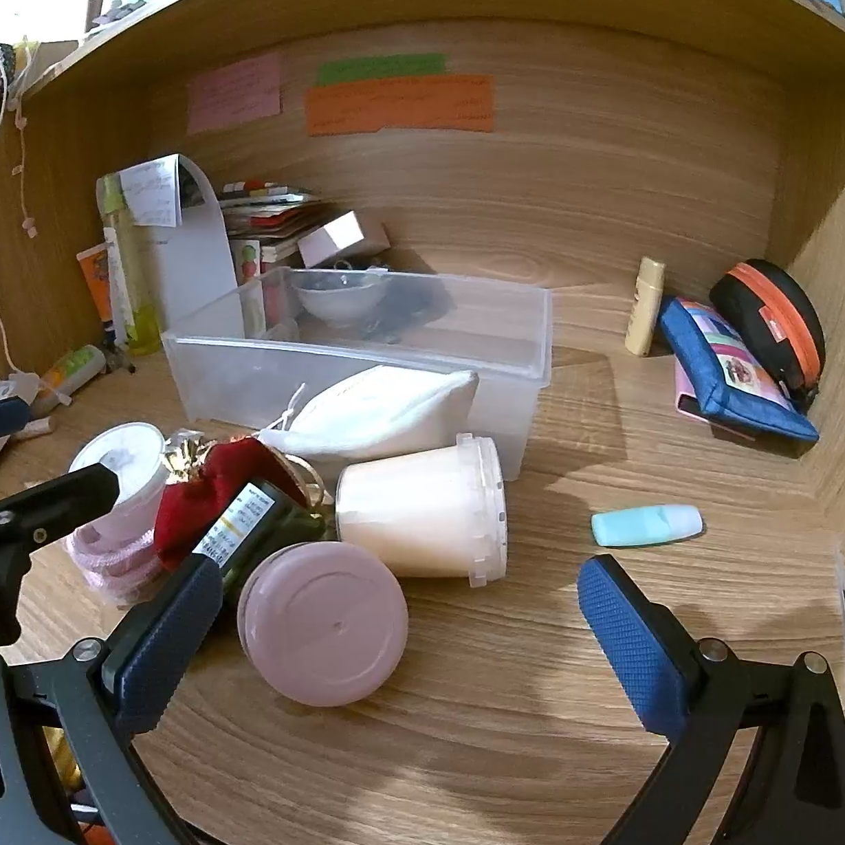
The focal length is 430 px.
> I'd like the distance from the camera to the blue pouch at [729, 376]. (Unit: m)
0.239 m
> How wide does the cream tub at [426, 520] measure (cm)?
6.7 cm
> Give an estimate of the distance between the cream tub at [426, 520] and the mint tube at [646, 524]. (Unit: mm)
130 mm
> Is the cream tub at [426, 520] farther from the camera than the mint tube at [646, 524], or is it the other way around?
The mint tube
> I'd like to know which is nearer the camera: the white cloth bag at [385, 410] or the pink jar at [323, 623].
The pink jar
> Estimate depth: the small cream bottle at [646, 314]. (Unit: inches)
13.7 in
